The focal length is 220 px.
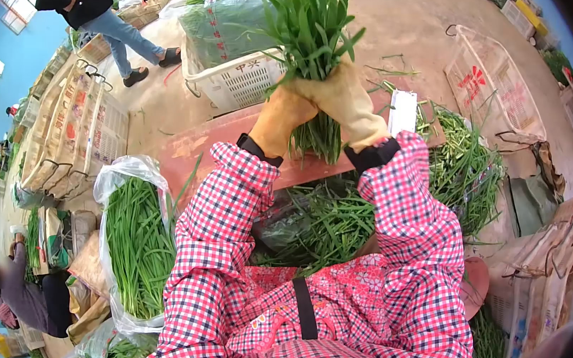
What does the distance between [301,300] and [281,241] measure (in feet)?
1.048

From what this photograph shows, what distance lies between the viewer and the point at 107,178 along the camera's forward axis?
55.8 centimetres

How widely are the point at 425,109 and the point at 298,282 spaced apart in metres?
0.645

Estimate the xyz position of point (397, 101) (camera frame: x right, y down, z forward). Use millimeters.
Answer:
(342, -239, 577)

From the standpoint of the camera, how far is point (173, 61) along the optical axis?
4.108 feet

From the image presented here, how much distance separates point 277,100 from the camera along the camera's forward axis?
0.295 metres

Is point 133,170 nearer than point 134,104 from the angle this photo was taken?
Yes

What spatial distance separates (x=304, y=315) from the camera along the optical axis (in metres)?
0.377

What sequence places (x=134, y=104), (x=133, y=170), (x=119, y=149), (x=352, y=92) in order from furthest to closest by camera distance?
(x=134, y=104)
(x=119, y=149)
(x=133, y=170)
(x=352, y=92)

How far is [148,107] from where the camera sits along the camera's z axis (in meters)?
1.170

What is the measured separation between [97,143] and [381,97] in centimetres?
133.4

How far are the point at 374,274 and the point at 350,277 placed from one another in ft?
0.181

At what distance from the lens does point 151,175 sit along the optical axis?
55.3 cm

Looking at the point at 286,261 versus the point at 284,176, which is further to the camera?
the point at 286,261

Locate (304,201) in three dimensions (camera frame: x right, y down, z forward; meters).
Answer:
(0.054, 0.068, 0.657)

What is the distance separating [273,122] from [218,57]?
2.383ft

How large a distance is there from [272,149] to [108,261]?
73.8 centimetres

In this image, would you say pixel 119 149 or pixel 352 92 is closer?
pixel 352 92

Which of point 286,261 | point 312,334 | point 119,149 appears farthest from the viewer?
point 119,149

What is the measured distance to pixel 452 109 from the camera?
3.090 feet

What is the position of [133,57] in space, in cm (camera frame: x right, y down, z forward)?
(-133.0, -110.8, 136.4)

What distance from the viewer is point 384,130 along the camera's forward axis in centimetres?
26.0

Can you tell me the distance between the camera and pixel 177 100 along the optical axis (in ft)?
3.720
